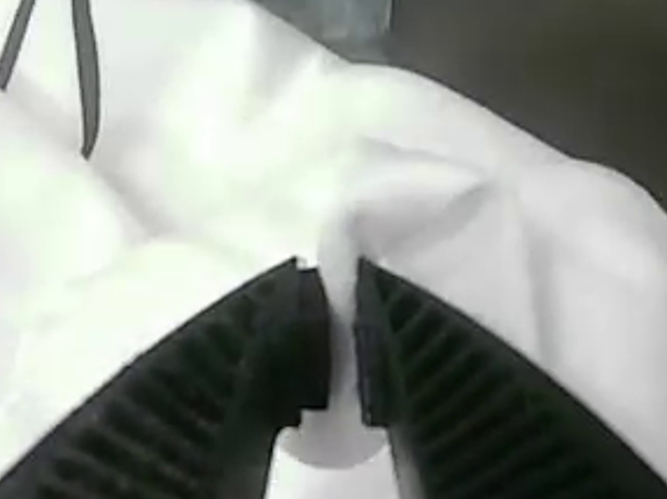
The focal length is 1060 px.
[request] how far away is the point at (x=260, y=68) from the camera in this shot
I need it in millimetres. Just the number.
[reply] 178
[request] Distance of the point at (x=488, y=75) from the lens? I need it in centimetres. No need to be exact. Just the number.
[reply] 18
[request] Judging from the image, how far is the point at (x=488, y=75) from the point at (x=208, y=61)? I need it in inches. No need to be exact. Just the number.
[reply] 2
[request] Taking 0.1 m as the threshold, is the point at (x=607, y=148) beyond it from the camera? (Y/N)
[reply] Y
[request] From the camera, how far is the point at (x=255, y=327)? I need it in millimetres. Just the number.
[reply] 119
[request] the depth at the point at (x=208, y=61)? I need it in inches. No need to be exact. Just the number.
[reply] 7
